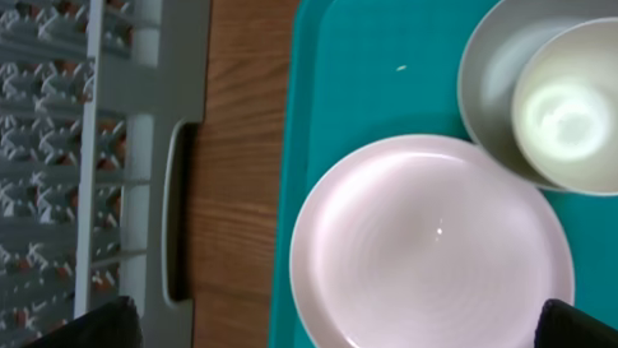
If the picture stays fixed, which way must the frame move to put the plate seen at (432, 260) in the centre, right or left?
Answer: right
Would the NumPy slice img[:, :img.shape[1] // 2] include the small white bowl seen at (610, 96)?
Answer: no
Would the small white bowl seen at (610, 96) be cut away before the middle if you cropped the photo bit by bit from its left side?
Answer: no
